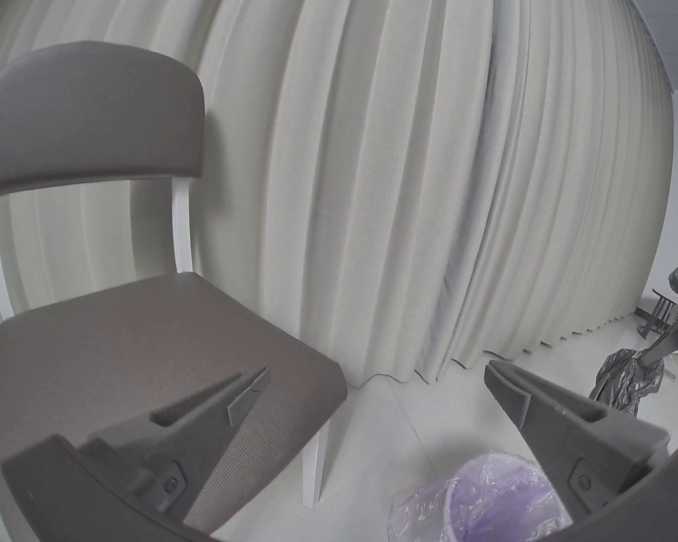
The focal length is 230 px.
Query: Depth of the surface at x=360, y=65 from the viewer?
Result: roughly 42.0 centimetres
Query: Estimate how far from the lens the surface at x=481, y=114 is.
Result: roughly 45.0 centimetres
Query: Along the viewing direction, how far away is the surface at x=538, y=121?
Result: roughly 47.2 centimetres
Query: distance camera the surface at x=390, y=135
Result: roughly 47.9 centimetres
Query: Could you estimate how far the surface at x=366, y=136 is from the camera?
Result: roughly 52.1 centimetres
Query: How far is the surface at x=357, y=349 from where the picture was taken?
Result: roughly 68.1 centimetres
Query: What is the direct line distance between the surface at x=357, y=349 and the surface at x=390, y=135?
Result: roughly 58.8 centimetres
